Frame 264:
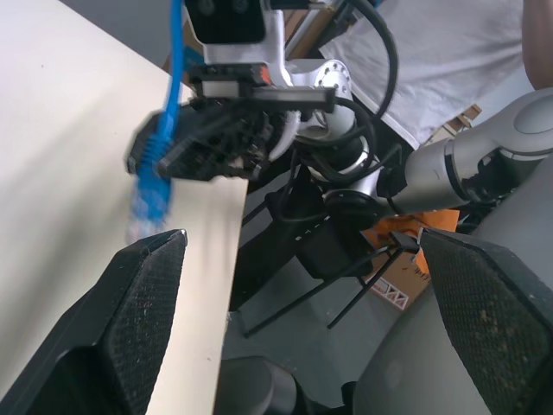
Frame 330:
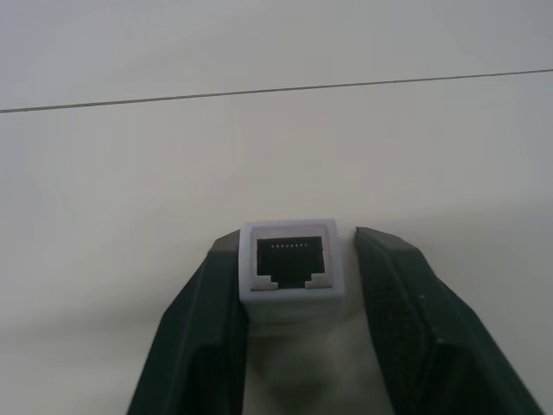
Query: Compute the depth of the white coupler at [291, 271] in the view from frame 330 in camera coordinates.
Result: 7.6 cm
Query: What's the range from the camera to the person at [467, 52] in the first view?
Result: 91.6 cm
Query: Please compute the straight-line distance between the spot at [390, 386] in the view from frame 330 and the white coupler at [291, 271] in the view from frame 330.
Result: 4.1 cm
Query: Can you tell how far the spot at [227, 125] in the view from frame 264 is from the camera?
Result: 16.7 cm
